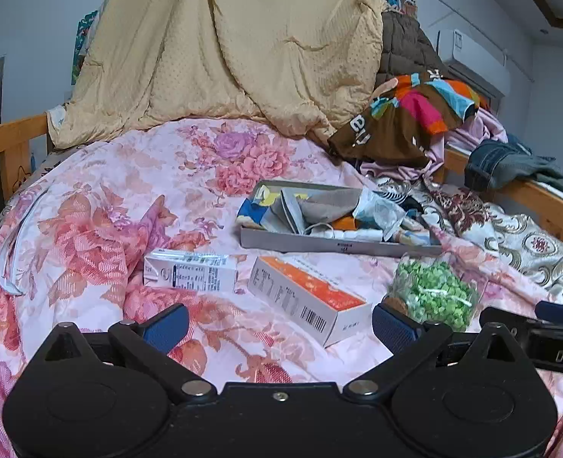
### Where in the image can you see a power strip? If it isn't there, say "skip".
skip

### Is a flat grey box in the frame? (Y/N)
Y

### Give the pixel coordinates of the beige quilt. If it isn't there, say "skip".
(232,51)

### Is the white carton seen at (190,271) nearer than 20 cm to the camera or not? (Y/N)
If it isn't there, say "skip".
N

